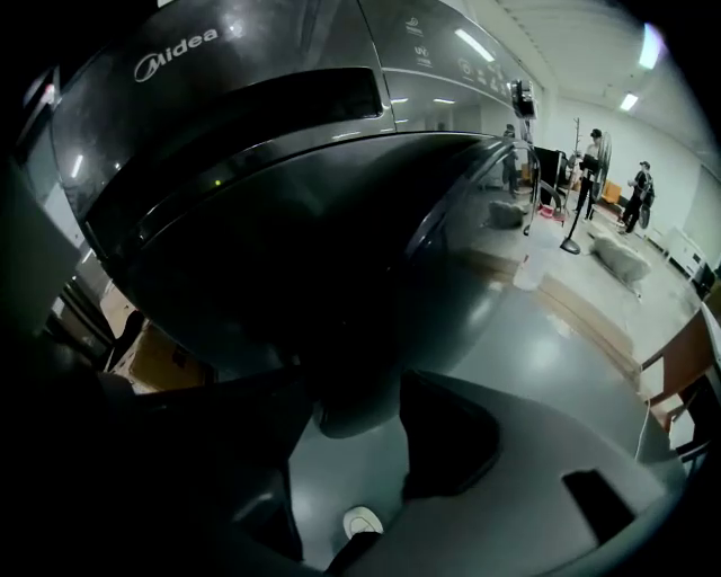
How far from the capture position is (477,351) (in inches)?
24.25

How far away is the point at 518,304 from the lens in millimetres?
740

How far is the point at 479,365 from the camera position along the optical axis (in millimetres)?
574

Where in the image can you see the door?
(339, 260)

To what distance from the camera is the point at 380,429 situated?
51.5 cm

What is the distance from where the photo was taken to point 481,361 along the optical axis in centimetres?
58.6
